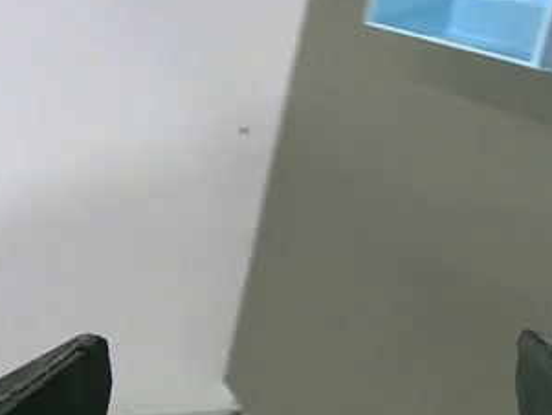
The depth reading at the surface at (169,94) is 27 in.
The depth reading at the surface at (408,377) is 21 in.
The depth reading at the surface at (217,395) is 32 in.
